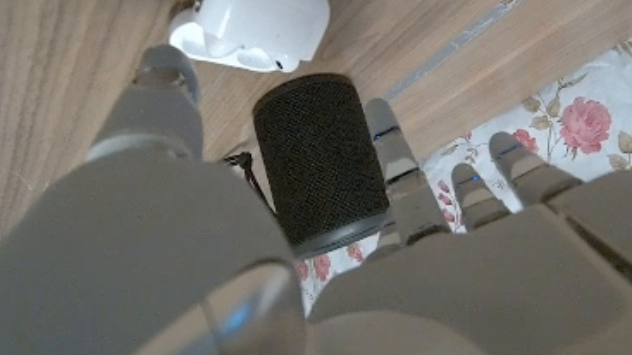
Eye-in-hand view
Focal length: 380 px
Distance between the spot at pixel (574, 128) and the spot at pixel (6, 150) please
A. 24.8 cm B. 53.6 cm

B.

depth of the spot at pixel (574, 128)
A. 188.6 cm B. 91.0 cm C. 43.9 cm

C.

From the camera, how far is the spot at pixel (603, 2)?
A. 52.5 cm B. 14.8 cm C. 27.9 cm

C.

Tell me how far into the scene the spot at pixel (6, 150) sits, measured from the camera.
A. 13.4 cm B. 24.3 cm

B.

How far is the spot at pixel (374, 35) located from the spot at pixel (472, 19)?
A. 1.2 cm B. 2.2 cm C. 4.1 cm D. 7.6 cm

D.

Give the 3D distance separating the spot at pixel (2, 42) and the spot at pixel (603, 2).
A. 19.6 cm B. 9.9 cm C. 38.9 cm

C.

